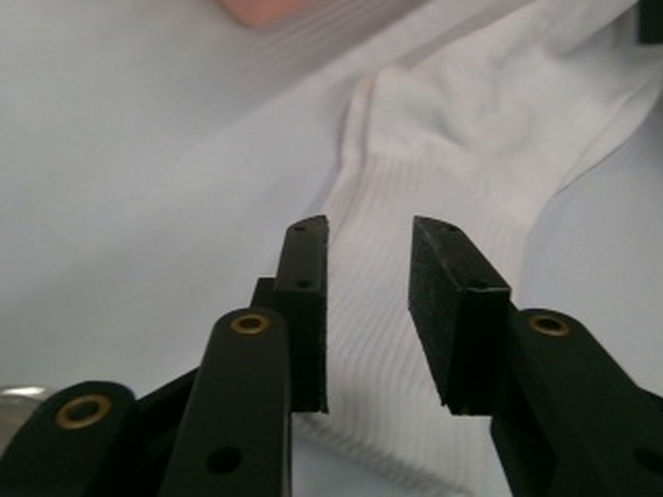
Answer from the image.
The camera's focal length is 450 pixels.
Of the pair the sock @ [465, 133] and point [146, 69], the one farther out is the sock @ [465, 133].
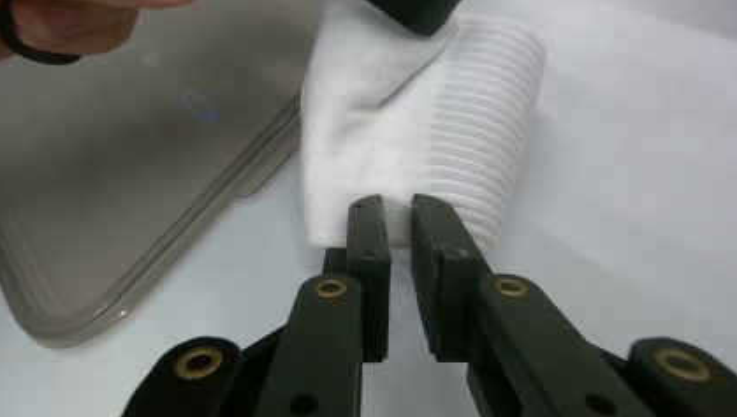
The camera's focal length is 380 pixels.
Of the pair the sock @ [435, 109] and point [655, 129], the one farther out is point [655, 129].
